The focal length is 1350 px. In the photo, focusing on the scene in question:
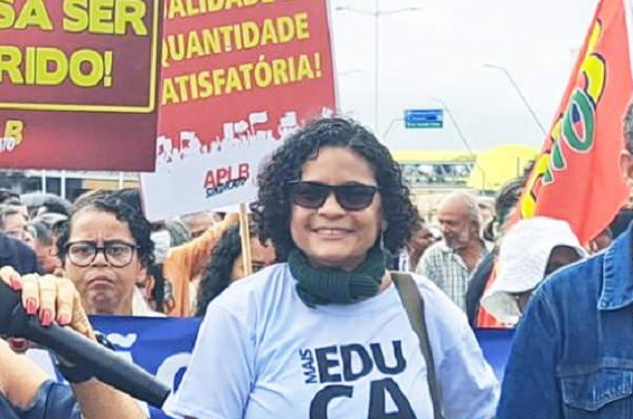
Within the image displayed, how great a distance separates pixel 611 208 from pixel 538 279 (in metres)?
1.20

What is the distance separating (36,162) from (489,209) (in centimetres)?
662

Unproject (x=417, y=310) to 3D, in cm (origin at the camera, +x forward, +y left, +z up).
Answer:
(316, -24, -24)

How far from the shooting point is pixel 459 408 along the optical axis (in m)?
3.21

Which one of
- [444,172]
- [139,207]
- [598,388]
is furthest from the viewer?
[444,172]

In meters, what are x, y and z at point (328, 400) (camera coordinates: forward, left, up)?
(2.96, -0.03, -0.42)

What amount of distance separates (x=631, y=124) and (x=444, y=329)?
2.18 feet

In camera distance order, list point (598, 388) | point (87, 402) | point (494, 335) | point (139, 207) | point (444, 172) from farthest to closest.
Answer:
point (444, 172) → point (139, 207) → point (494, 335) → point (598, 388) → point (87, 402)

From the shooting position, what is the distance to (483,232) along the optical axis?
8615 millimetres

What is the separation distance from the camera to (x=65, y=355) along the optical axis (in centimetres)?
214

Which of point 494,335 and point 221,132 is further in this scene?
point 221,132

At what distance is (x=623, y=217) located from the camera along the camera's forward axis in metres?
7.15

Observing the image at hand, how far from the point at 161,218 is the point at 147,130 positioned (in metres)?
0.74

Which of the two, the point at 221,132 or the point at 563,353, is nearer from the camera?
the point at 563,353

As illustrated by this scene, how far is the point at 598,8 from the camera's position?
6083 millimetres

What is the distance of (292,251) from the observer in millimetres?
3233

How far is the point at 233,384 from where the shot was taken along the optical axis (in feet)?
9.76

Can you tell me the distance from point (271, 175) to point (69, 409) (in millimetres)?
1149

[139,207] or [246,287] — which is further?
[139,207]

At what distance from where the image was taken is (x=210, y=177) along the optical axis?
17.4 ft

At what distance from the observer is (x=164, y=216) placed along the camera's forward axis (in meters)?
5.21

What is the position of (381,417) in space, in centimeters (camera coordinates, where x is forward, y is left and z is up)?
(296, -14, -46)

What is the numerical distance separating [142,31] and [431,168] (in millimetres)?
50149
